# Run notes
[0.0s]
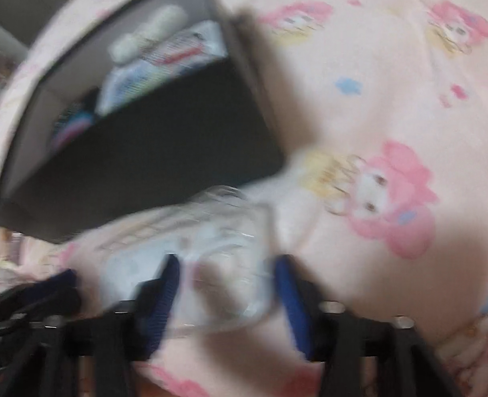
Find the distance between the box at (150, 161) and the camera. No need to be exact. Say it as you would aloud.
Fourteen centimetres
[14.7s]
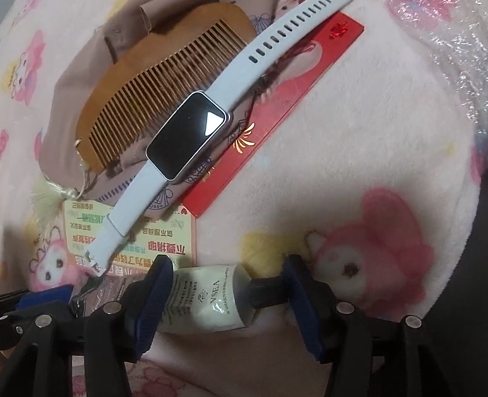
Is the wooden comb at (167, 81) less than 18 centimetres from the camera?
Yes
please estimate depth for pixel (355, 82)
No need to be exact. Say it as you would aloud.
Ten centimetres
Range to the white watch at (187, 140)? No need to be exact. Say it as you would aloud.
Eleven centimetres
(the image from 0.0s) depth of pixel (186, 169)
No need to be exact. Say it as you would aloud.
Fifteen centimetres
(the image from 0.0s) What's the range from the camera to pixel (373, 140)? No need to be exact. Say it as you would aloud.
Fourteen centimetres
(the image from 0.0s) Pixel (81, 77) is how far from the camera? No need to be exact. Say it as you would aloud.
Twenty-eight centimetres
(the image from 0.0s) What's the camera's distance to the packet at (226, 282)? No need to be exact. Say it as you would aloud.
Thirteen centimetres
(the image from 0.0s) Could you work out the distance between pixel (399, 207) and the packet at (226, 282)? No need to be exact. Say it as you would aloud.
Eleven centimetres
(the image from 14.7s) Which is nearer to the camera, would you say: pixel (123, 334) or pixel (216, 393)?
Pixel (123, 334)
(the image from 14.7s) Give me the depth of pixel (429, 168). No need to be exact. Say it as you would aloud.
Nine centimetres
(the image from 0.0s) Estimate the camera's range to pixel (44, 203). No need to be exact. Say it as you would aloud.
Sixteen centimetres
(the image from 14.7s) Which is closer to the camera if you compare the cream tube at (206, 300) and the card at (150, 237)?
The cream tube
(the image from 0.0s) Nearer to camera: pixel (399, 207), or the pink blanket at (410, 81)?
Pixel (399, 207)
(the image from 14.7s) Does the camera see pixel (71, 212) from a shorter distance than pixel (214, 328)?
No
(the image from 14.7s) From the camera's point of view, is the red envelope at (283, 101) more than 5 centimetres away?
Yes
